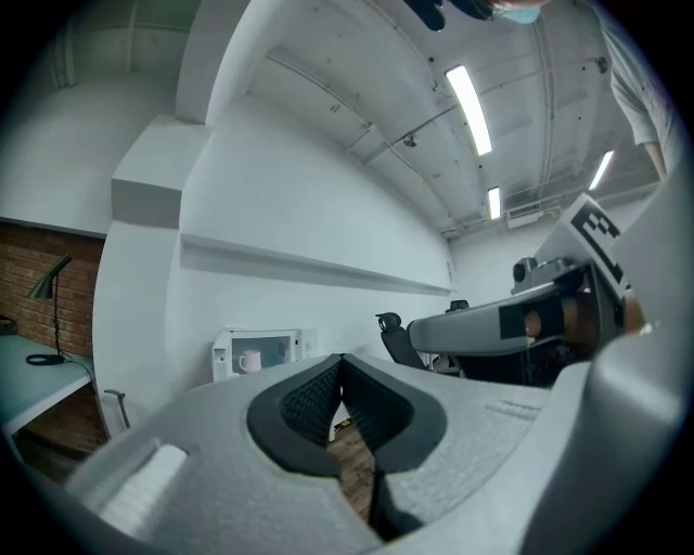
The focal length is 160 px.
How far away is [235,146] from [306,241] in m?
0.916

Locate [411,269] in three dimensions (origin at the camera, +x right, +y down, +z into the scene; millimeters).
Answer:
(939, -75, 2249)

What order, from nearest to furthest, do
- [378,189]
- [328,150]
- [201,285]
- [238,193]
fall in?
[201,285] < [238,193] < [328,150] < [378,189]

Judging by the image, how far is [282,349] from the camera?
756mm

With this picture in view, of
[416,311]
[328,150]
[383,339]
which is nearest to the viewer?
[383,339]

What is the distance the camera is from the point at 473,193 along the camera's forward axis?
2.828 m

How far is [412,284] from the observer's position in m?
2.450

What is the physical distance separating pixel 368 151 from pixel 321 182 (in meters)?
1.117

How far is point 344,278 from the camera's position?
155.9cm

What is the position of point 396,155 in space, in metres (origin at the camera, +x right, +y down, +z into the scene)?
(0.688, -1.628, 1.894)

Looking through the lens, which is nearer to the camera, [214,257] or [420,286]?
[214,257]

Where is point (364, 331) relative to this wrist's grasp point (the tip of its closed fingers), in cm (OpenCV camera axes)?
(18.4, 52.1, 149.0)

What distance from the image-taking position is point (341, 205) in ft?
4.972

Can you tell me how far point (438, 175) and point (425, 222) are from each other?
1060 mm

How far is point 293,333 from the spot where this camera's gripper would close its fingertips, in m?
0.749

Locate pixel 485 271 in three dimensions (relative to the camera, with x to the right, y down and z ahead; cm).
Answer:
(380.0, -8.3, 367.9)

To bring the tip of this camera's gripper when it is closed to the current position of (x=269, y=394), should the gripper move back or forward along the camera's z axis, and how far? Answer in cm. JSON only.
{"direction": "back", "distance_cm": 5.2}

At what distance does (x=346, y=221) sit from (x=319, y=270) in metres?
0.538

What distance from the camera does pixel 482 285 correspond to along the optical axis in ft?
12.143

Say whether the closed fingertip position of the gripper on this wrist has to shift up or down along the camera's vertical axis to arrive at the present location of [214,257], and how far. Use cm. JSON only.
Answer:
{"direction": "up", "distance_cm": 16.1}

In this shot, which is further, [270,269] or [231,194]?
[270,269]

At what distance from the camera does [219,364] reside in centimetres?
28.6

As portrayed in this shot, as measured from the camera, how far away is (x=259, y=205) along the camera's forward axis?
38.07 inches

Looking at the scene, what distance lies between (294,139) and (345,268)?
4.495 ft

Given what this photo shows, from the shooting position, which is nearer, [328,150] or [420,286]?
[328,150]

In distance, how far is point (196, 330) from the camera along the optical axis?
2.344ft

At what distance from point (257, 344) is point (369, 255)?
1.262 metres
